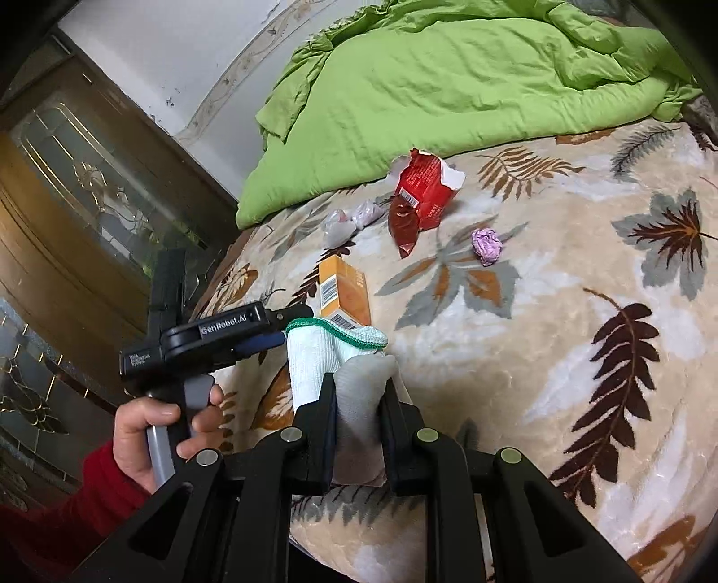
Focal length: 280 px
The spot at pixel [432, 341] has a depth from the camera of 22 cm.
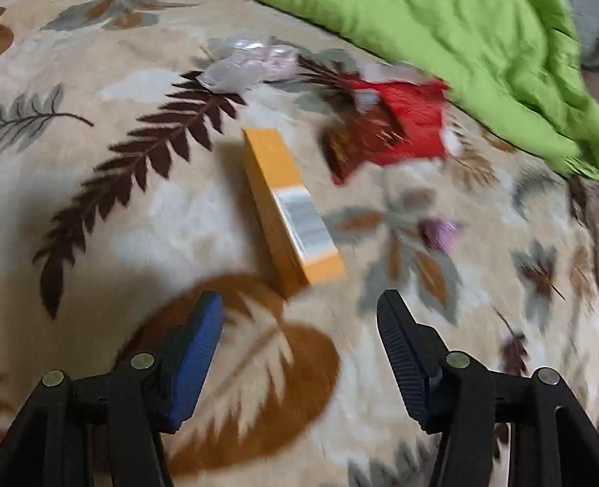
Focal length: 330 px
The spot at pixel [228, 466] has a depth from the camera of 15 cm.
